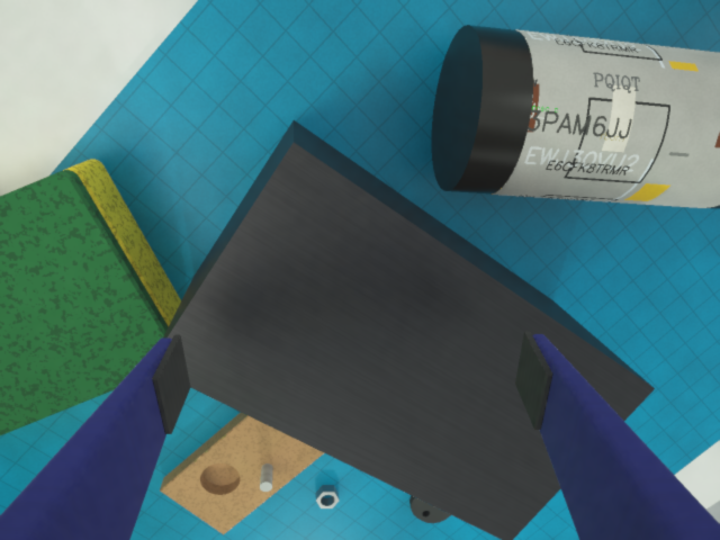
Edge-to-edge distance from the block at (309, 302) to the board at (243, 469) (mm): 21 mm
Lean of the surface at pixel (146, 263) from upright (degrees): 0°
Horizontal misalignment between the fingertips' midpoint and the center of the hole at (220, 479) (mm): 116 mm
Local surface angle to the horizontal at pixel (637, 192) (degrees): 51°
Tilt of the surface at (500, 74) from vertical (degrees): 62°
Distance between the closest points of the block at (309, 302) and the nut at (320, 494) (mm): 59 mm
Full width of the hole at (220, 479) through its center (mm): 17 mm
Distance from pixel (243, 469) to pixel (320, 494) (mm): 40 mm
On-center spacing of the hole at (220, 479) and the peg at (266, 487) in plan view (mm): 21 mm
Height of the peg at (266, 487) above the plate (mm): 11 mm
